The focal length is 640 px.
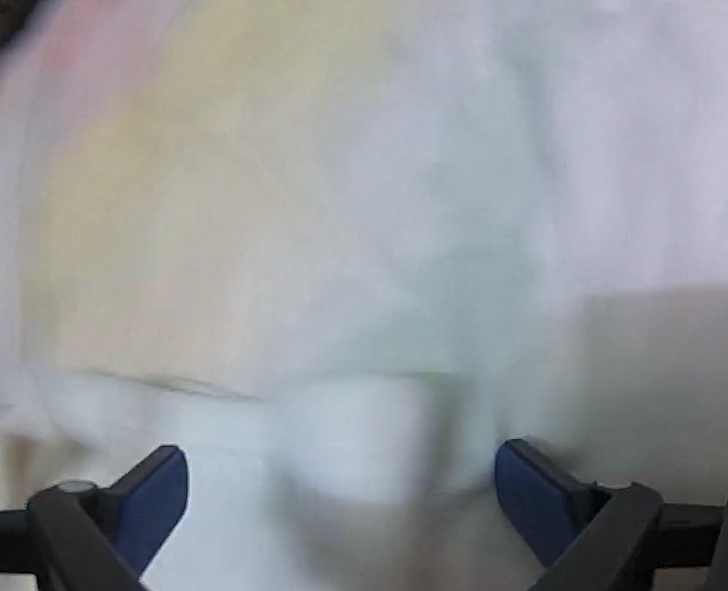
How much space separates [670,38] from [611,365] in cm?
10.9

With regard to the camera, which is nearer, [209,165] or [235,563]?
[235,563]

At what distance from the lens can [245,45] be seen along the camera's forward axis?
0.321 meters

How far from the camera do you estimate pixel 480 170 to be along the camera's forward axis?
0.207 metres

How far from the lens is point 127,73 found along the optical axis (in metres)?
0.390

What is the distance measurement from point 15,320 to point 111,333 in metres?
0.112

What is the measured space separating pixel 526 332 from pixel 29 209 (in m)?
0.360

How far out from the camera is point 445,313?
19.4cm

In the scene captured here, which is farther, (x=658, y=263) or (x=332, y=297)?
(x=332, y=297)

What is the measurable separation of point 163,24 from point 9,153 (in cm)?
18.1

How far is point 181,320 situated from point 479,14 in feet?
0.572

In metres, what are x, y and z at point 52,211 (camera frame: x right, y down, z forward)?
(-0.198, -0.055, 0.377)

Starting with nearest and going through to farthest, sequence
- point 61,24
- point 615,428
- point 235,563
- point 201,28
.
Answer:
point 615,428 → point 235,563 → point 201,28 → point 61,24

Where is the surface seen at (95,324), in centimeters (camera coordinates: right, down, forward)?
(-13.3, 1.4, 30.0)

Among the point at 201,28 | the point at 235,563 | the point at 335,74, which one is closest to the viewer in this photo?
the point at 235,563

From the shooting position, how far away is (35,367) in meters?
0.319

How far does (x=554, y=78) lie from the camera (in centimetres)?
20.2

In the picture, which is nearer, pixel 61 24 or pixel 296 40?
pixel 296 40

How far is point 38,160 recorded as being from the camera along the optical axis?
421 millimetres

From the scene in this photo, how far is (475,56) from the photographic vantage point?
0.226m

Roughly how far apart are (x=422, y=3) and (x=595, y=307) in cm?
15.9

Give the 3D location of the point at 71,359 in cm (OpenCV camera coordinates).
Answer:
(-14.8, 3.2, 30.3)

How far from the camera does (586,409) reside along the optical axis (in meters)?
0.160
